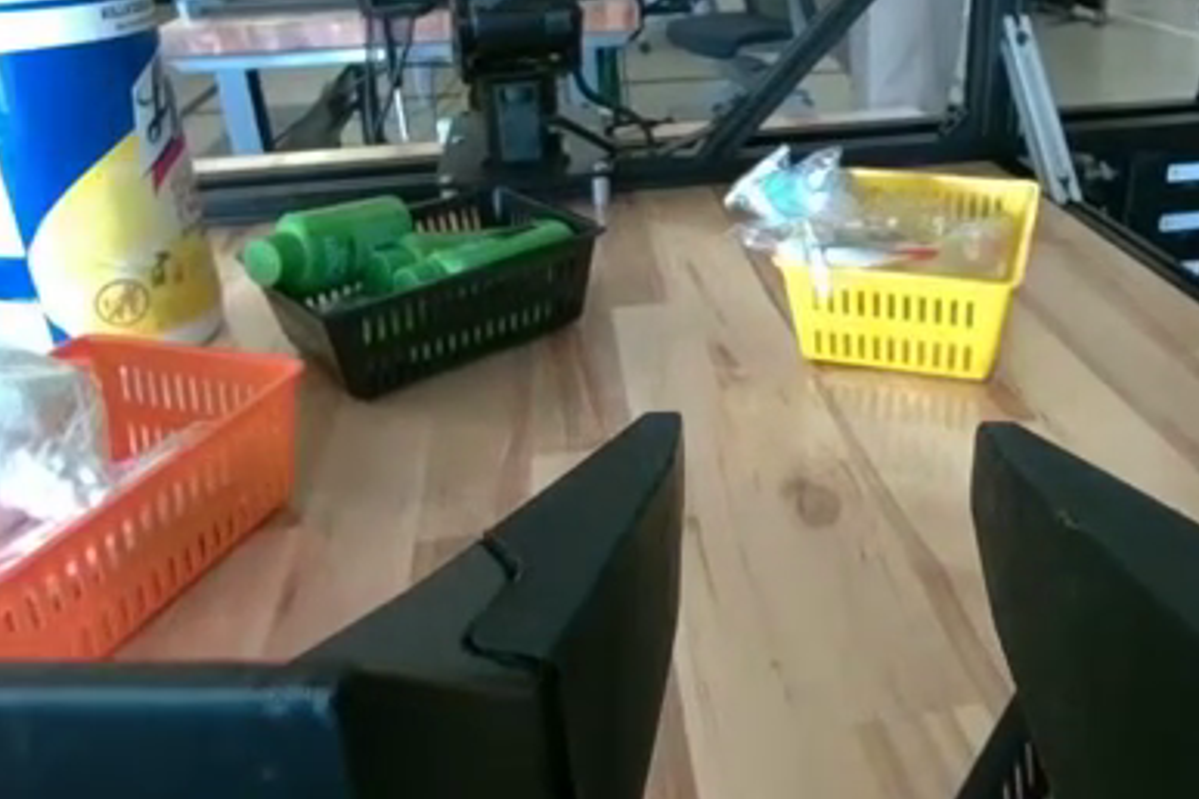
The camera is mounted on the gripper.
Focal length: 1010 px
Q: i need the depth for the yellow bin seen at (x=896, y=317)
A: 18.3 in from the camera.
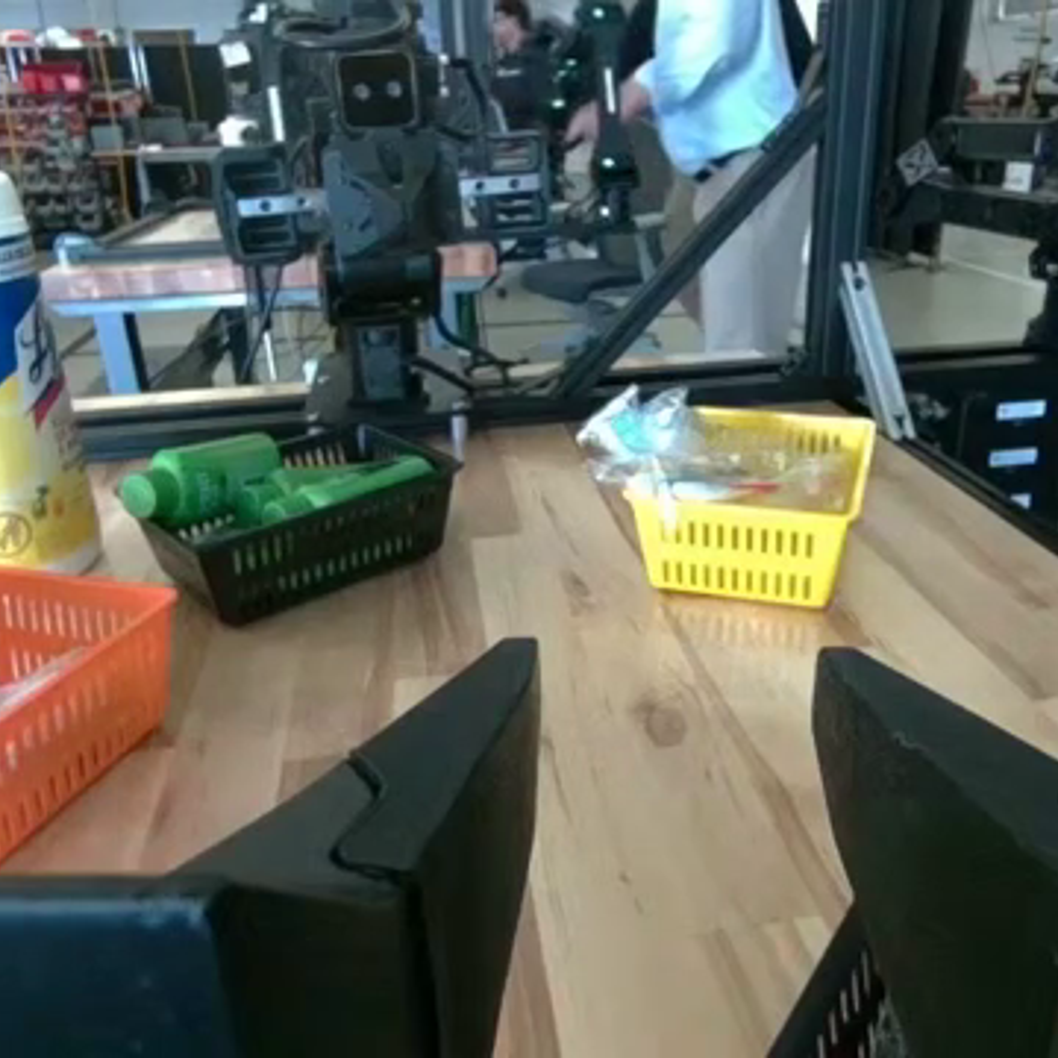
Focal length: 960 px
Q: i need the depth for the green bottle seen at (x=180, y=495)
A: 18.4 in from the camera.
